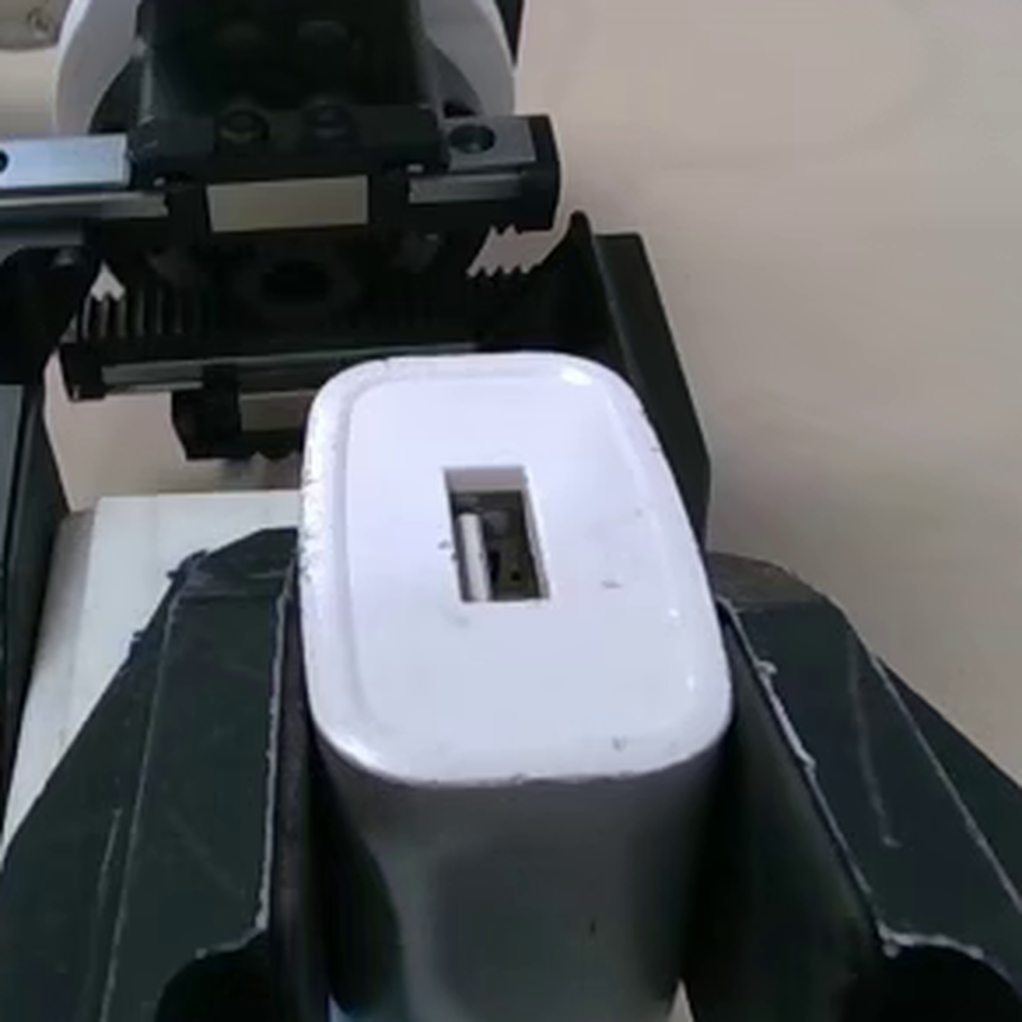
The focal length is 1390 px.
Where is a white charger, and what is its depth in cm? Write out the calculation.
Location: (516, 684)
Endpoints: (334, 789), (705, 789)
Apparent size = 705 - 334 = 371 px
Actual size: about 1.9 cm
Distance from the camera = focal length * actual size / apparent size = 1390 * 1.9 / 371 = 7.1 cm
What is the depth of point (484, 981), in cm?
7.7
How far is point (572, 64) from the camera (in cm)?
33.0
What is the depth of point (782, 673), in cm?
7.5
